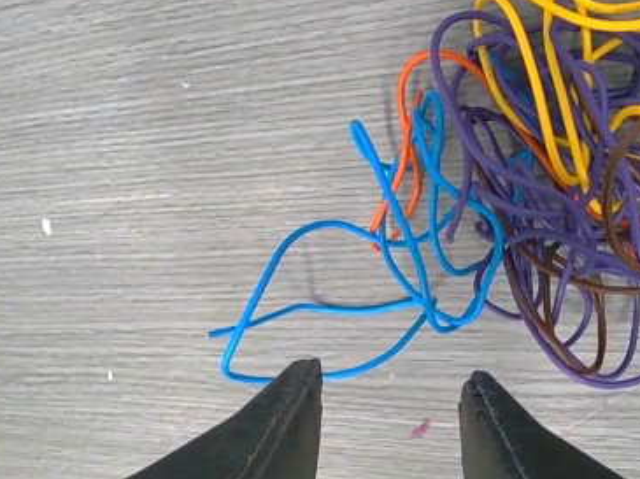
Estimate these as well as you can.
Estimate depth: the spot at pixel (383, 23). Roughly is fine. Answer: 19 cm.
Work out whether the spot at pixel (172, 204) or the spot at pixel (502, 25) is the more distant one. Answer: The spot at pixel (172, 204).
Which one is closer up, the spot at pixel (463, 237) or the spot at pixel (270, 293)? Answer: The spot at pixel (463, 237).
The spot at pixel (120, 386) is how far from the camera? Roughly is fine. Answer: 27 cm.
